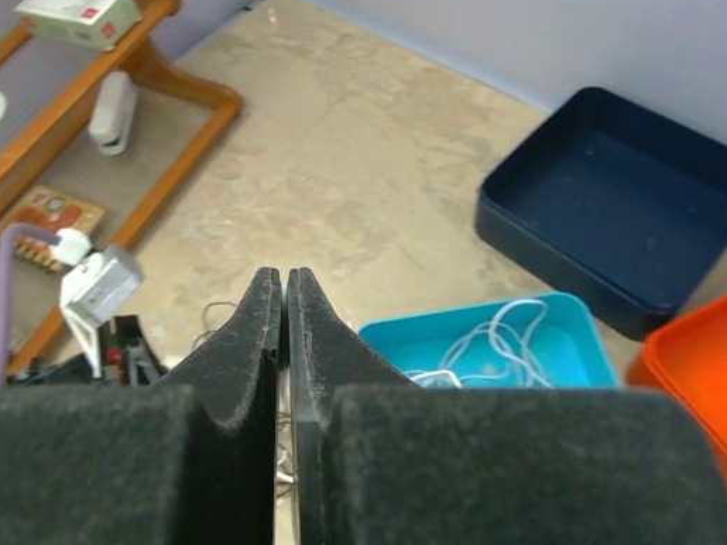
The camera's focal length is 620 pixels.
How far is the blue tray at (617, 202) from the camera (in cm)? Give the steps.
Physical span: about 19.1 cm
Opposite edges: (529, 138), (713, 263)
Apparent span = sqrt((713 - 529)^2 + (263 - 138)^2) = 222 px
Depth = focal length * physical span / apparent span = 620 * 19.1 / 222 = 53.3 cm
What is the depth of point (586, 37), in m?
0.573
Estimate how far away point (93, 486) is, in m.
0.030
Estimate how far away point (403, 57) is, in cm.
74.9
